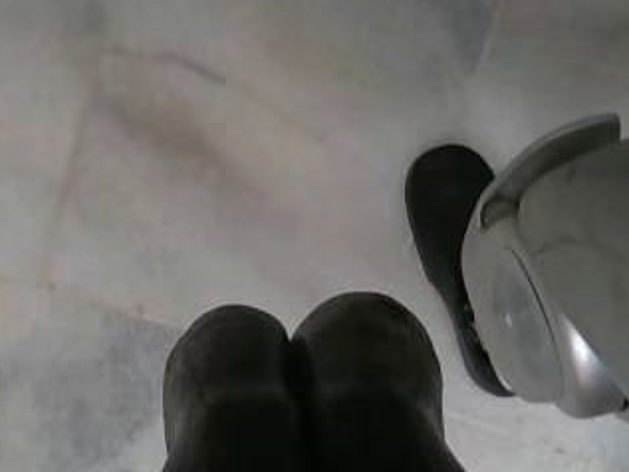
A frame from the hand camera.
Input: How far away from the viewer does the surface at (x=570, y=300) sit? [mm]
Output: Approximately 222 mm
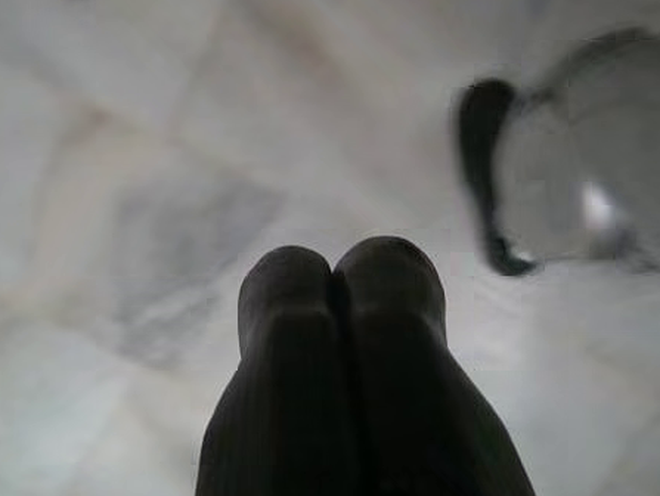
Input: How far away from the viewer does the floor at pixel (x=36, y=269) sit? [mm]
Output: Approximately 646 mm
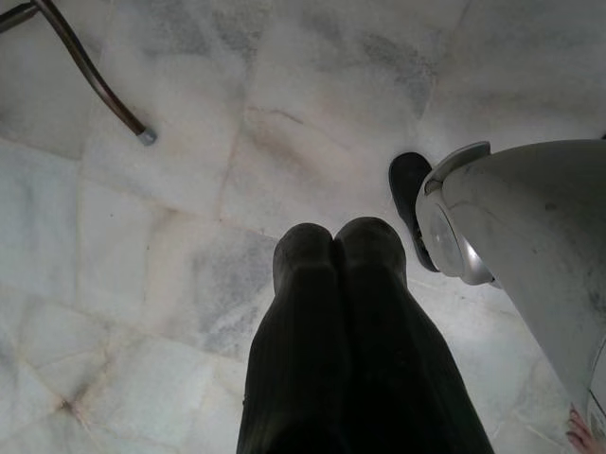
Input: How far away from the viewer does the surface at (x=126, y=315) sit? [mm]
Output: Approximately 717 mm
